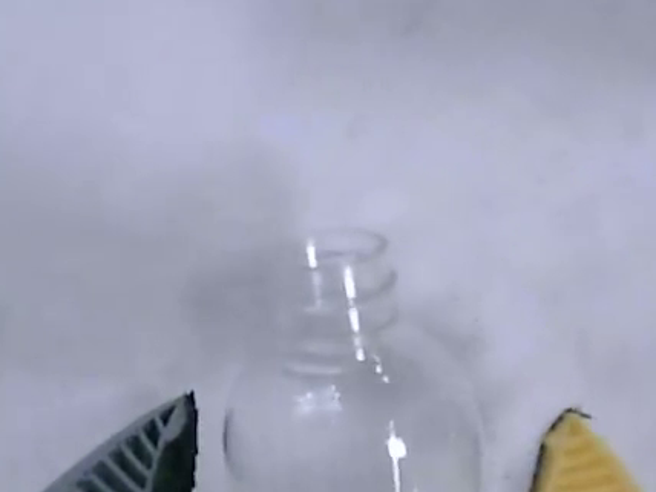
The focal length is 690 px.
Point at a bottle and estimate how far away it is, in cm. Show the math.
Pixel: (351, 428)
Endpoints: (224, 453), (478, 453)
Size in pixels = 478 - 224 = 254 px
True size ≈ 5.1 cm
Depth = focal length × true size / size in pixels = 690 × 5.1 / 254 = 13.9 cm
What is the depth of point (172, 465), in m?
0.11
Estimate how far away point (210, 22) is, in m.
0.11
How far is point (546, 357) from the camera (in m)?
0.13
